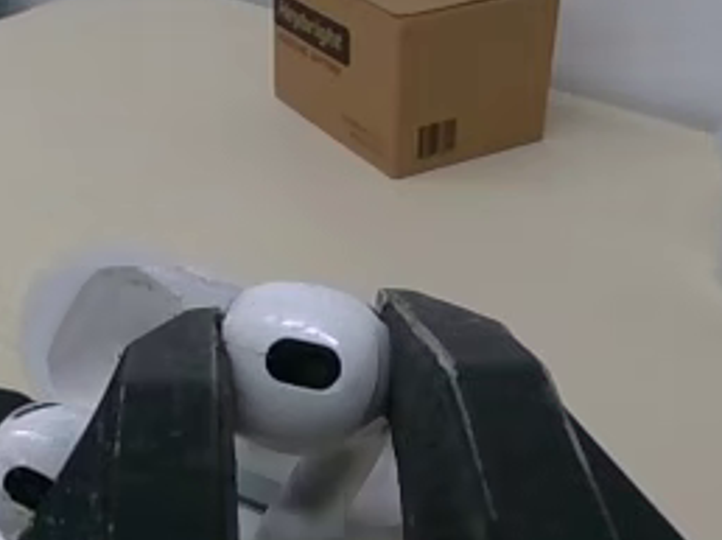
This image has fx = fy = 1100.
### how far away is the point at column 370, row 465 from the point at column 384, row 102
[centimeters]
Somewhere around 50.2 cm.

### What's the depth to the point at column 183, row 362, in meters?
Roughly 0.082 m.

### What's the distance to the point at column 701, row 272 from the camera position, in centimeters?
53.0 cm, roughly.

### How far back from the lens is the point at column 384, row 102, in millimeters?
The camera is 592 mm from the point at column 384, row 102.

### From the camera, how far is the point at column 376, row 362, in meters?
Approximately 0.095 m.

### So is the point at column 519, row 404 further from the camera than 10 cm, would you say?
no

